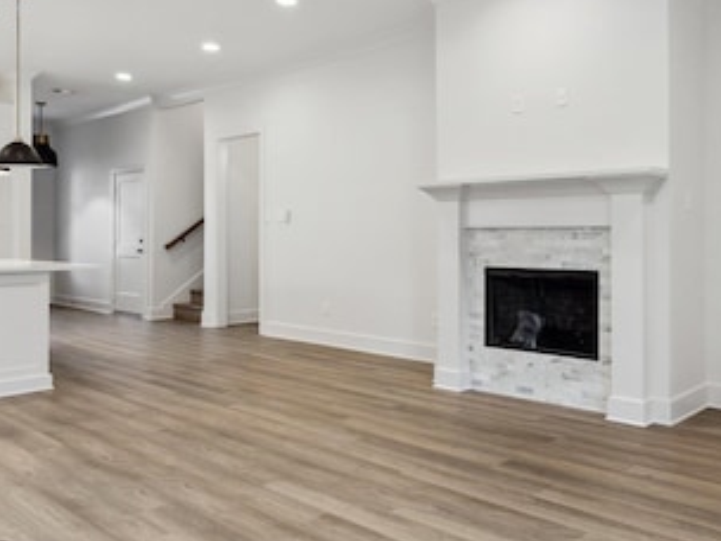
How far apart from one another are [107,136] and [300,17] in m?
5.64

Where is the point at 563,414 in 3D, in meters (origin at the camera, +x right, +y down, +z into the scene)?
(1.32, 0.92, 4.50)

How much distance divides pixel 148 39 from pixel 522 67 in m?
3.95

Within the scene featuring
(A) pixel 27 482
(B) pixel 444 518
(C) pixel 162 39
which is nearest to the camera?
(B) pixel 444 518

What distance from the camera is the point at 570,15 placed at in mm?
4486

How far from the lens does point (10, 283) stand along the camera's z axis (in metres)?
5.42

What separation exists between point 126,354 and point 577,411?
440cm

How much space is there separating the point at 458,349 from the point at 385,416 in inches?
36.7

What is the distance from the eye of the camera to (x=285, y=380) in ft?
18.7

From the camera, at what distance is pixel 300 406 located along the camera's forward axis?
16.0 ft

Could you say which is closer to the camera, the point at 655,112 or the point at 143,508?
the point at 143,508

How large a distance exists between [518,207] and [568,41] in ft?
3.82

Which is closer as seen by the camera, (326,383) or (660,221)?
(660,221)

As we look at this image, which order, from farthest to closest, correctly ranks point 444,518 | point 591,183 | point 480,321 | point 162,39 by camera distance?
point 162,39, point 480,321, point 591,183, point 444,518

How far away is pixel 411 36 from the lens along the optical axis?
6316 millimetres

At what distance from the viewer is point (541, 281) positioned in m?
4.86

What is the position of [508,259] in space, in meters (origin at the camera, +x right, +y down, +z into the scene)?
(1.08, -0.08, 4.99)

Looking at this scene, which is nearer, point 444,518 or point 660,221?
point 444,518

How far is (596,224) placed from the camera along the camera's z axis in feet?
14.5

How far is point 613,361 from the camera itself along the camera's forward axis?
4.35 metres

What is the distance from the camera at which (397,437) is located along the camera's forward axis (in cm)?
410

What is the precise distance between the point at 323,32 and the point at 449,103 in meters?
1.94

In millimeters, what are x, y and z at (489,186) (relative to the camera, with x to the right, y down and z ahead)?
(930, -602, 4908)
